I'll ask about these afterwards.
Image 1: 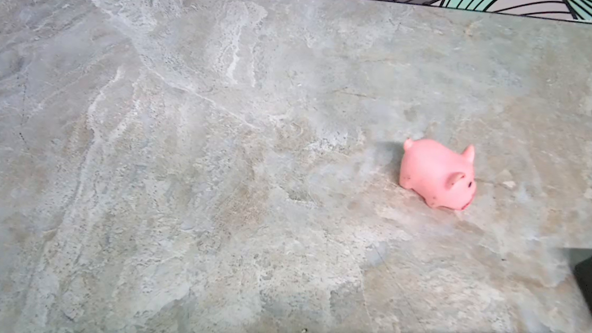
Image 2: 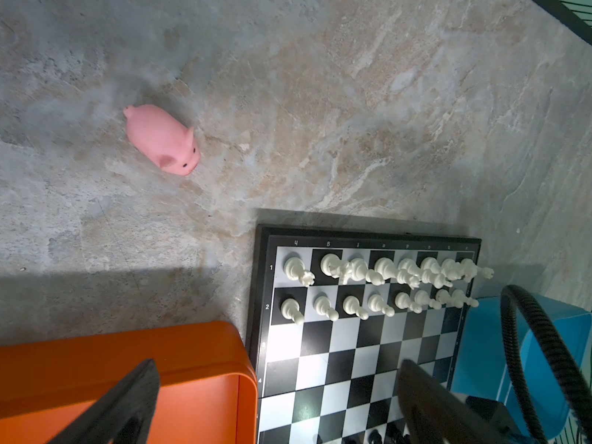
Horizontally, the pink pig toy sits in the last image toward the left.
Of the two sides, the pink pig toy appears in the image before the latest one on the right.
